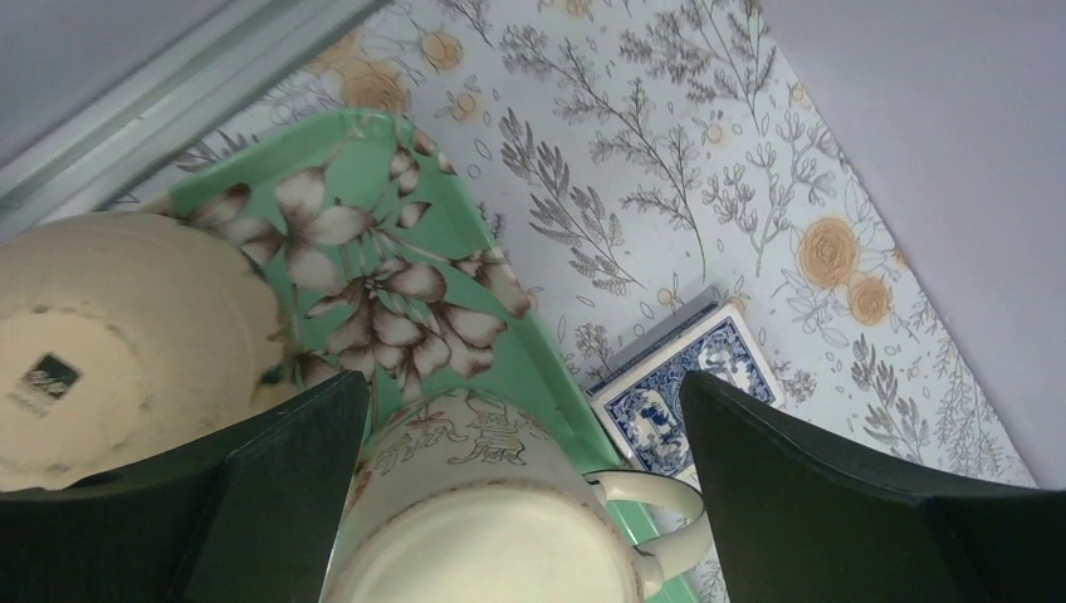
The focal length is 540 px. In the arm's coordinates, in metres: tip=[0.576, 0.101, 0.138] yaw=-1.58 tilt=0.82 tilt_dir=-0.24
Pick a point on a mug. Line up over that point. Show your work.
Mug: pixel (475, 524)
Where the gripper would land: (474, 325)
Offset right in the picture ≈ -0.014 m
Offset up in the picture ≈ -0.045 m
Picture right, in the arm's axes = (cos(yaw), sin(yaw)) = (cos(-1.58), sin(-1.58)) = (-0.009, -1.000)
Picture up, in the arm's axes = (-sin(yaw), cos(yaw)) = (1.000, -0.009)
Move = offset right × picture right + offset up × picture up = -0.014 × (-0.009, -1.000) + (-0.045) × (1.000, -0.009) = (-0.045, 0.014) m
New position = tip + move = (0.576, 0.101) + (-0.045, 0.014) = (0.531, 0.115) m
Length of the move = √((-0.045)² + 0.014²) = 0.047 m
Lined up before the move (within 0.02 m)? 0.047 ≥ 0.02, so no
